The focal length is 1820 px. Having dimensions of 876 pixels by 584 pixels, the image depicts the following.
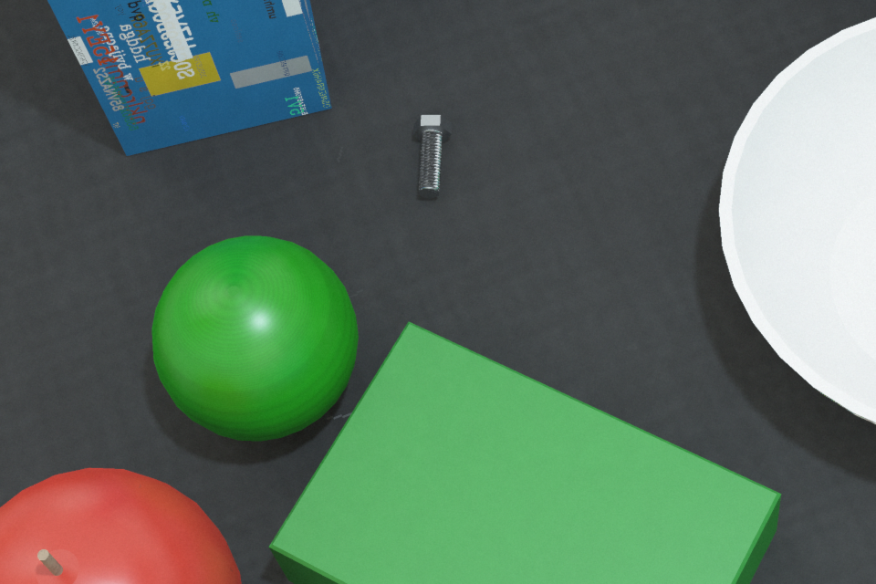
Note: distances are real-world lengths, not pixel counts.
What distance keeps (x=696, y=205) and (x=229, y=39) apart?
0.435ft

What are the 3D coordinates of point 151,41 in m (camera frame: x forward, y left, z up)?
(0.476, 0.075, 0.065)

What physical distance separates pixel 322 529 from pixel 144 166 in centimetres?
13.8

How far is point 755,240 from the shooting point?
17.97 inches

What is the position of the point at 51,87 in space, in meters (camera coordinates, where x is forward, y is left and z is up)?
(0.535, 0.113, 0.060)

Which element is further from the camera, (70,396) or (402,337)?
(70,396)

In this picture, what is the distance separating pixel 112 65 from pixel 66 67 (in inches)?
2.39

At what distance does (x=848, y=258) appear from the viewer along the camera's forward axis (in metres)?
0.474

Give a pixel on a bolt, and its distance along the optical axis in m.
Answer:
(431, 151), 0.500 m

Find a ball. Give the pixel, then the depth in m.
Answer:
[255, 338], 0.433 m

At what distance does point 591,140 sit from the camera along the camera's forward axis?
0.504 m

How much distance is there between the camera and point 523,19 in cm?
52.6

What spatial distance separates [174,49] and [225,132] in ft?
0.140

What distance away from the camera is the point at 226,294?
0.436 meters

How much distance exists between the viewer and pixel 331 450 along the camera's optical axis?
44.1 cm

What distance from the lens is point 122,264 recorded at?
504mm

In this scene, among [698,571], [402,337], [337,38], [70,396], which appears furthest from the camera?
[337,38]

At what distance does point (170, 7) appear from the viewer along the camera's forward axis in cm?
46.6

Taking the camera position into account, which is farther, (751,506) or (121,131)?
(121,131)
